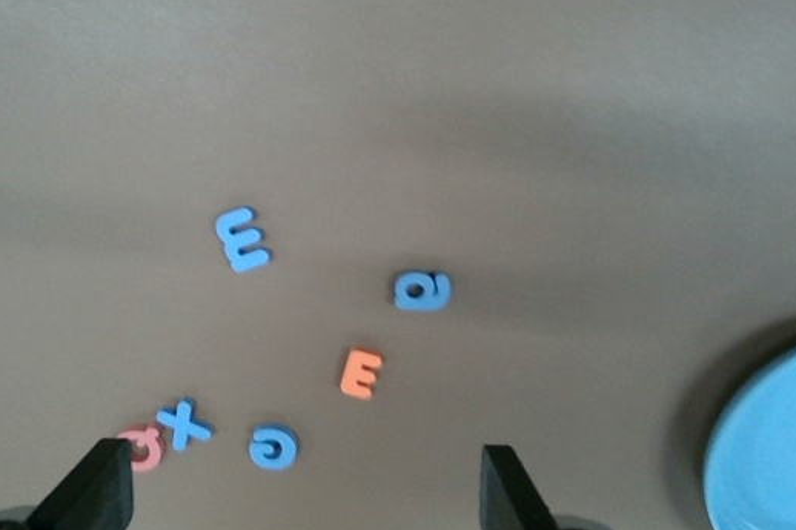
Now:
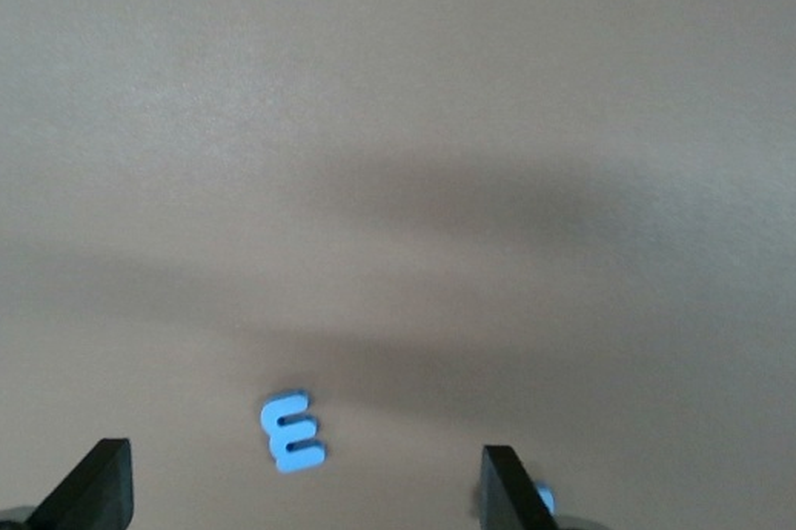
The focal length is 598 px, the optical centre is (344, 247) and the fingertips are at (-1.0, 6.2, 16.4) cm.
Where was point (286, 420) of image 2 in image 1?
[237, 229]
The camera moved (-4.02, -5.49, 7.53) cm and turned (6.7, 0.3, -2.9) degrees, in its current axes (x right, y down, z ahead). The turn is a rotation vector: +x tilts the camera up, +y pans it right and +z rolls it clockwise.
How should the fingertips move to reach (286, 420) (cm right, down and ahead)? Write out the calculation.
Match in image 1: (237, 229)
Lens distortion: small
Corrected for the turn = (237, 229) rotated by (-6.7, -0.3, 2.9) degrees = (233, 294)
Disparity in y = 294 − 420 = -126 px
Pixels from centre = 294 − 247 = 47 px
Depth = (focal length × move down − pixels from centre × move ahead) / disparity = (598 × (-5.49) − 47 × 7.53) / (-126) = (-3283.02 − 353.91) / (-126) = -3636.93 / (-126) = 28.9 cm
Right of the camera = (x − centre x) × depth / focal length = (286 − 344) × 28.9 / 598 = -2.8 cm
Down from the camera = (y − centre y) × depth / focal length = (420 − 247) × 28.9 / 598 = 8.4 cm
From the fingertips = (right, down, depth) − fingertips = (-2.8, 8.4, 28.9) − (-1.0, 6.2, 16.4) = (-1.8, 2.2, 12.5) cm
Between the fingers? no
